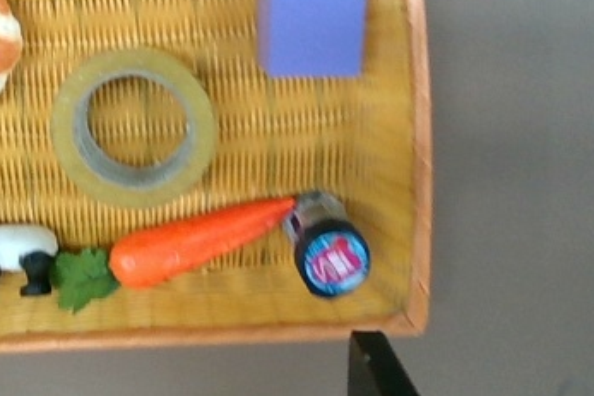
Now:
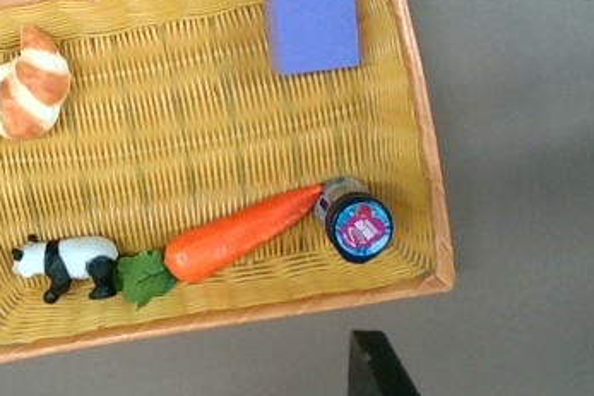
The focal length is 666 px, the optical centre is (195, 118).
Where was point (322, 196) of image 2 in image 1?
[294, 212]
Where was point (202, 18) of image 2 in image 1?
out of view
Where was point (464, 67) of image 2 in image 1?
[470, 84]
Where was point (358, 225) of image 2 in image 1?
[331, 257]
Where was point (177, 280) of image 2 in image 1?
[120, 285]
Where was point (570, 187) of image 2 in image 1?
[560, 227]
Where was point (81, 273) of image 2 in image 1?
[13, 266]
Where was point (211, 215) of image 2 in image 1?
[167, 215]
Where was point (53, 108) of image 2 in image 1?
out of view
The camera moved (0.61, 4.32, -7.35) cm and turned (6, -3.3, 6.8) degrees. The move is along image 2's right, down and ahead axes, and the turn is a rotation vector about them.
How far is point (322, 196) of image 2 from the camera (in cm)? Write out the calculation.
Same point in image 1: (294, 212)
Lens distortion: small
Corrected for the turn = (294, 212) rotated by (-6, 3.3, -6.8) degrees = (351, 271)
Parallax in y = 271 - 196 = 75 px
Pixels from centre = 271 - 118 = 153 px
Depth = (focal length * move down - pixels from centre * move ahead) / parallax = (666 * 4.32 - 153 * (-7.35)) / 75 = (2877.12 - (-1124.55)) / 75 = 4001.67 / 75 = 53.4 cm
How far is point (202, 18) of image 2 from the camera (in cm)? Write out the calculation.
Same point in image 1: out of view, so can't triangulate
Depth: about 55.8 cm
